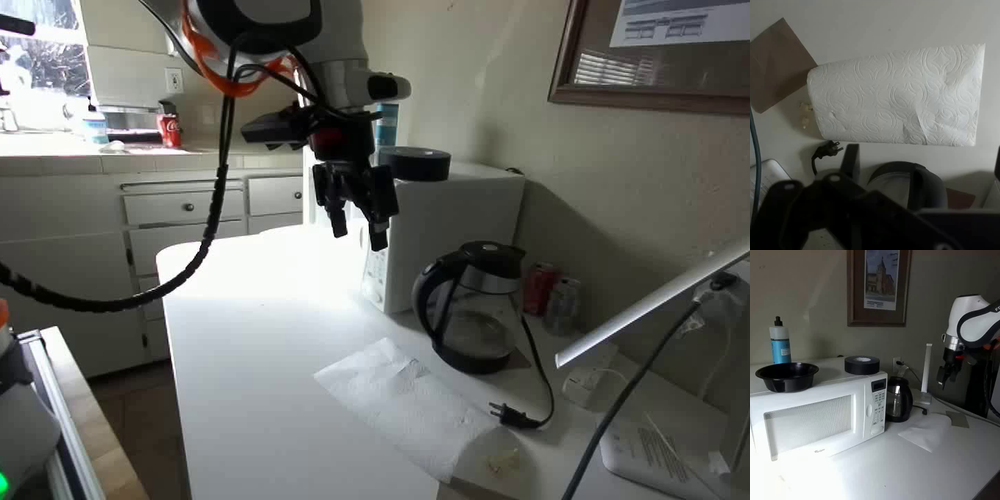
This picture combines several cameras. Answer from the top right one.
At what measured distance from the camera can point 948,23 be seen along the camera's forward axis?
375 millimetres

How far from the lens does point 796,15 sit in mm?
410

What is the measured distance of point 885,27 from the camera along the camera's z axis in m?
0.394

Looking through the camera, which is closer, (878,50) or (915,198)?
(915,198)

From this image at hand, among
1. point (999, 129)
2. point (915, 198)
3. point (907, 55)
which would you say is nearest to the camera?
point (915, 198)

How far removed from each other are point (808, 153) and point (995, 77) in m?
0.384

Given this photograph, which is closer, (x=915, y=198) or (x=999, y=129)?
(x=915, y=198)

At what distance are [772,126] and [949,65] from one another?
0.362 m

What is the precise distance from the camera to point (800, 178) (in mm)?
575

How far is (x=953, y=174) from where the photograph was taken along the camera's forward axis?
0.499 metres

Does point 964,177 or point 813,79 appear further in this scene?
point 964,177

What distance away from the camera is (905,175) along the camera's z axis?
0.467 m

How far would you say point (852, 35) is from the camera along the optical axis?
40.9 cm

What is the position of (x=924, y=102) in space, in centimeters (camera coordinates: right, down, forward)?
(8.2, -3.7, 42.2)

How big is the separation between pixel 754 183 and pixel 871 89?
1.068 feet

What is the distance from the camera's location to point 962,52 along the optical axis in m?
0.390

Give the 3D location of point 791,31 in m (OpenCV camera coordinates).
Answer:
(-0.137, -0.154, 0.423)

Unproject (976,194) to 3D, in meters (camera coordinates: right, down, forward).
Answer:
(0.206, 0.141, 0.512)

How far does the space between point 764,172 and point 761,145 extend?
62 mm

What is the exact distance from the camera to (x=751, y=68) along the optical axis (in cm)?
46.8

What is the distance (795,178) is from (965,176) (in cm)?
36.5

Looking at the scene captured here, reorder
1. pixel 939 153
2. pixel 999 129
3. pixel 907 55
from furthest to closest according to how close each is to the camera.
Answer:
1. pixel 939 153
2. pixel 999 129
3. pixel 907 55

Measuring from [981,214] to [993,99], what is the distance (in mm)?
367
